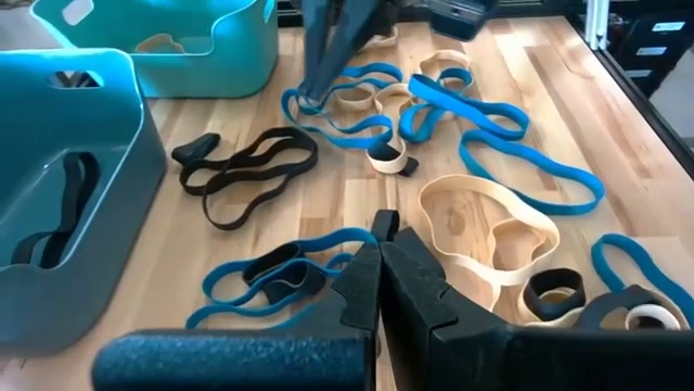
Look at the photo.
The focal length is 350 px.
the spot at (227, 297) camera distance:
303 mm.
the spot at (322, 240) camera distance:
320 mm.
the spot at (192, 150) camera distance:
398 mm.
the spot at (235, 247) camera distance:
335 mm.
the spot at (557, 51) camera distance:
510 mm.
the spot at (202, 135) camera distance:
436 mm.
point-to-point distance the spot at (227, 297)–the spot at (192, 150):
183 mm.
